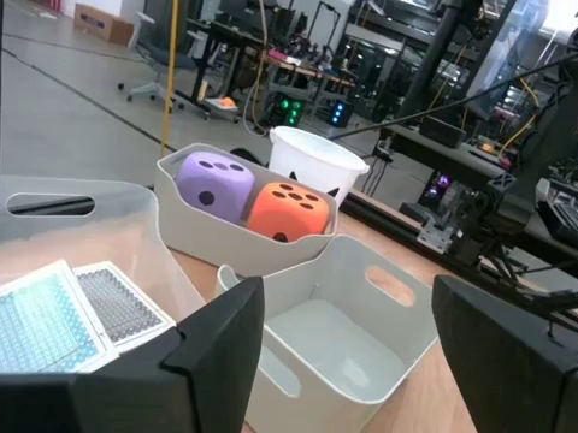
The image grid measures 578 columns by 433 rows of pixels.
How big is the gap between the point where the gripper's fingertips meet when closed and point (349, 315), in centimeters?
32.0

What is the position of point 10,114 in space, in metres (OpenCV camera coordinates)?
(-1.799, -0.658, 2.608)

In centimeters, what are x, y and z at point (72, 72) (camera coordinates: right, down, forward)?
(-211.3, -141.0, 392.6)

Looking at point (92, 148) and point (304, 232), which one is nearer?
point (304, 232)

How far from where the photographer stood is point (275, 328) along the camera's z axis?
361mm

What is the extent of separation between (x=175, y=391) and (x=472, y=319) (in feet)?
0.203

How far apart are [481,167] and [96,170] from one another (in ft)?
7.037

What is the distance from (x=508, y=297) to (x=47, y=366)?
636 millimetres

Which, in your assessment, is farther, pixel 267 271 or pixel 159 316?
pixel 267 271

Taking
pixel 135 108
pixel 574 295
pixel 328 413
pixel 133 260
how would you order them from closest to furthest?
pixel 328 413 → pixel 133 260 → pixel 574 295 → pixel 135 108

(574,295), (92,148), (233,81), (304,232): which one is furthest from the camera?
(233,81)

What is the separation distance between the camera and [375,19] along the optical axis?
4467 mm

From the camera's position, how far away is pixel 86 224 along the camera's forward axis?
1.185ft

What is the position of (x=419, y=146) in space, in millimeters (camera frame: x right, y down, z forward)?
(353, -190, 1037)

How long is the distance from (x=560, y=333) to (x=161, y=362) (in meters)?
0.069

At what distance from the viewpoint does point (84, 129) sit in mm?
2823

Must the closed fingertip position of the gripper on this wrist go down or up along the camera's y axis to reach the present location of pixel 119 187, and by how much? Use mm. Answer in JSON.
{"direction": "up", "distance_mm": 46}

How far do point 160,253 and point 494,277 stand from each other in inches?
22.45

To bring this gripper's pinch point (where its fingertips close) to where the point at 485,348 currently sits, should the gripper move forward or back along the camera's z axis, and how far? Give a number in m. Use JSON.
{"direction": "back", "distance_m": 0.032}

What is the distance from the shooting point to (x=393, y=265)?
0.389 metres

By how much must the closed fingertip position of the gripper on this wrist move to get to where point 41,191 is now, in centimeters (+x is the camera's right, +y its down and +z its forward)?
(-20.1, -3.9, 19.2)

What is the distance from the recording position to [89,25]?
5.410 metres

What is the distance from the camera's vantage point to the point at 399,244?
0.670m

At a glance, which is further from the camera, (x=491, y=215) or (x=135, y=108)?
(x=135, y=108)

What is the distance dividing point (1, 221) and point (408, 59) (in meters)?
4.799

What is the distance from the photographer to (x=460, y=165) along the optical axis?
3.219 ft

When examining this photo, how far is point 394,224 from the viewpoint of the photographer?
719mm
